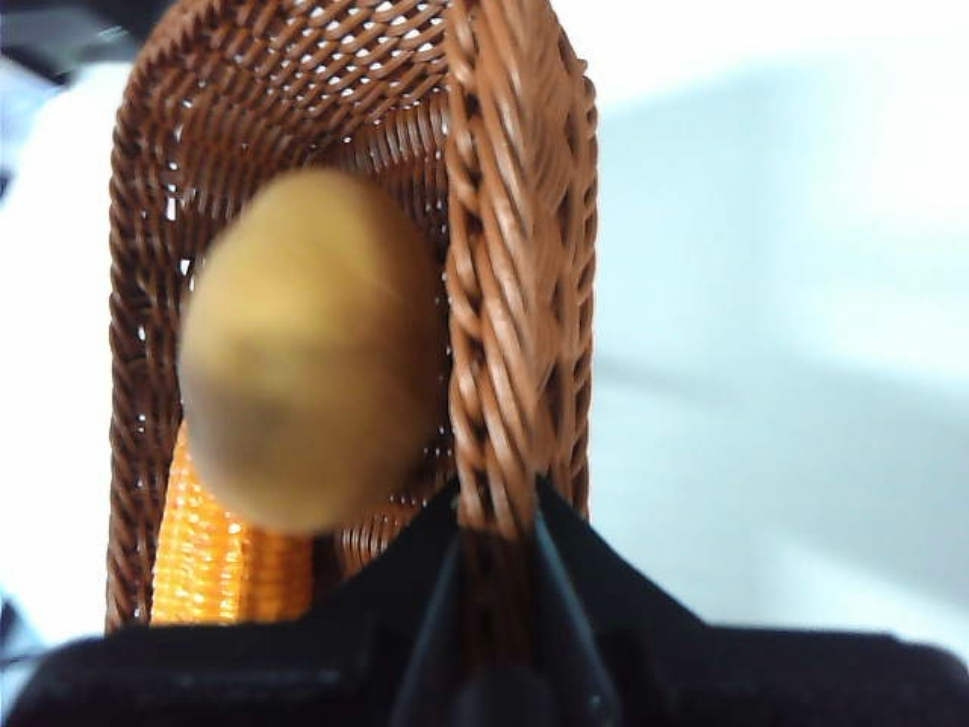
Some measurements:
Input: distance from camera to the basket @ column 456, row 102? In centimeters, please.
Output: 11.3 centimeters.
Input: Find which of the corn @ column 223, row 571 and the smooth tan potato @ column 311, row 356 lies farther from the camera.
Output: The corn.
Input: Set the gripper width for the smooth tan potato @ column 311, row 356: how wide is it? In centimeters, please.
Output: 6.8 centimeters.
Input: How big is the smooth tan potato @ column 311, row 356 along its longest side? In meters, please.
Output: 0.098 meters.
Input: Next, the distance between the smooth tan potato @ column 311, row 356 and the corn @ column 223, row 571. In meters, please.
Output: 0.073 meters.
